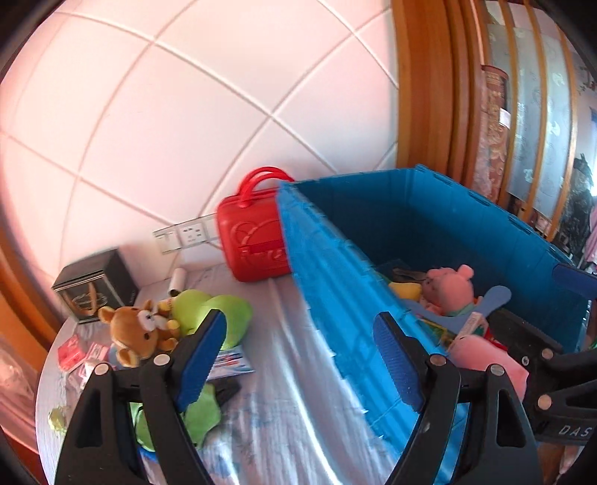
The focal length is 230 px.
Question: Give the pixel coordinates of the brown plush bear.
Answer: (136, 331)

